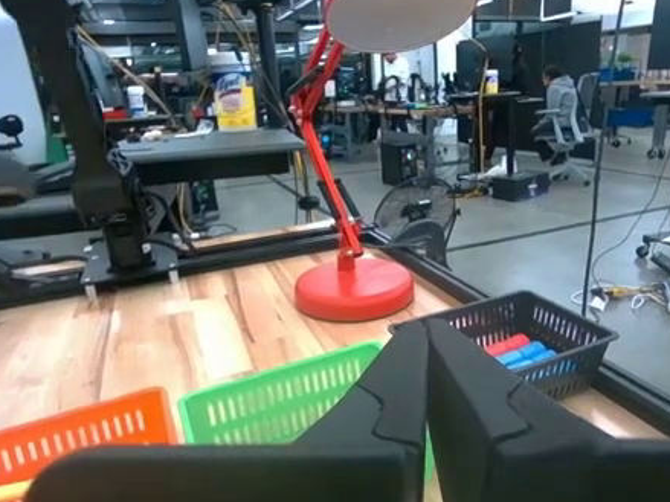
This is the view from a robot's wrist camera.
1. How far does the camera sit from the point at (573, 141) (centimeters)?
425.5
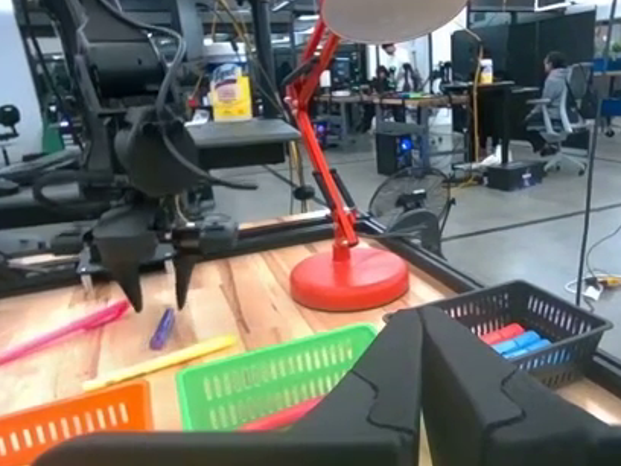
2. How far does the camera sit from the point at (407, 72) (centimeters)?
474.2
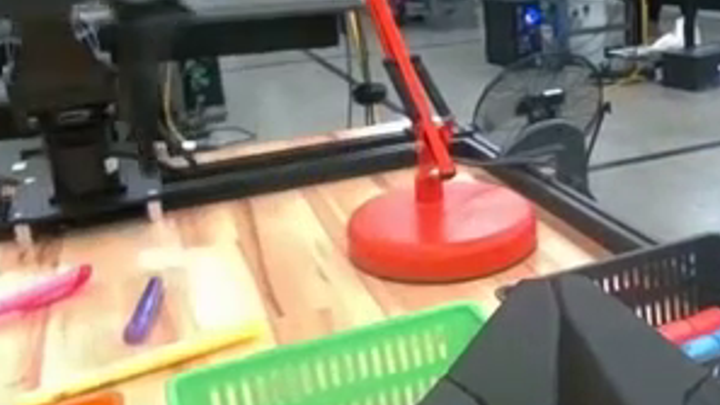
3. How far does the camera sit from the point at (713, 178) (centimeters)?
286.2
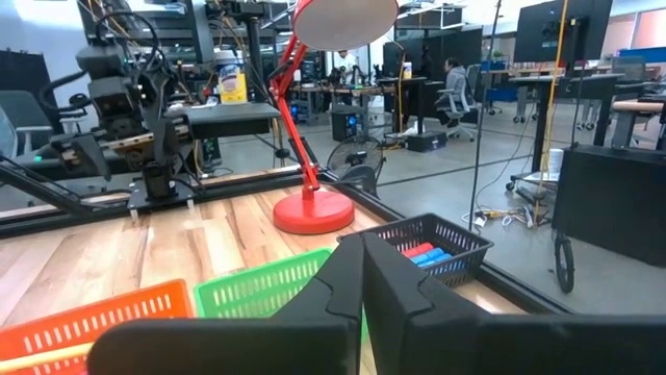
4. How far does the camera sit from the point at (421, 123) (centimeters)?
468.4
